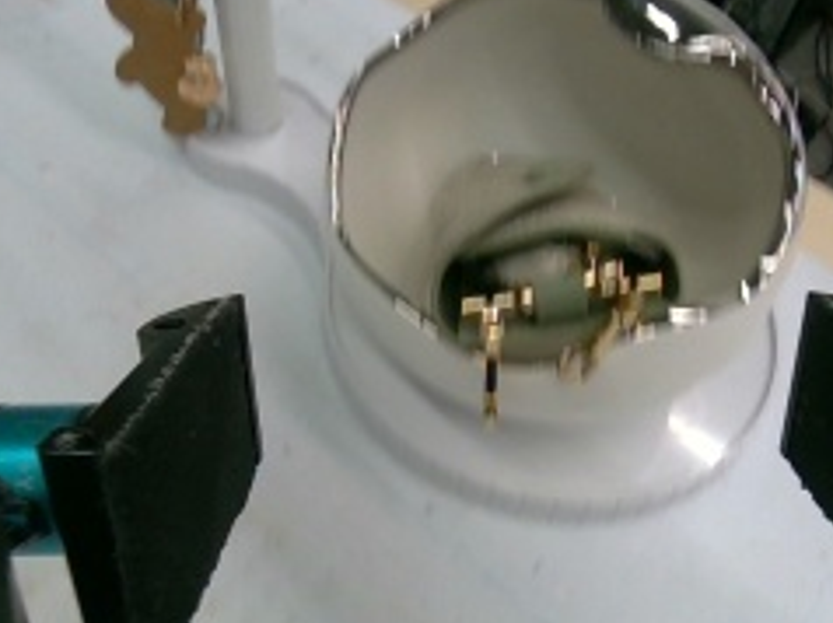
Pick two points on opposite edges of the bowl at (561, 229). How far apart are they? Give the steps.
Actual span ~ 11.9 cm
Opposite edges: (331, 231), (793, 246)
Span in pixels = sqrt((793 - 331)**2 + (246 - 231)**2) = 462 px
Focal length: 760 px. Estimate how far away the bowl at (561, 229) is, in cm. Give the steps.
Distance from the camera = focal length * actual span / span in pixels = 760 * 11.9 / 462 = 19.6 cm
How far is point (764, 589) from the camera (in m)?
0.240
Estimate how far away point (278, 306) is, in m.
0.276
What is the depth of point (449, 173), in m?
0.250
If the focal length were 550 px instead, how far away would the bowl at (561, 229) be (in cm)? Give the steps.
Distance from the camera = focal length * actual span / span in pixels = 550 * 11.9 / 462 = 14.2 cm
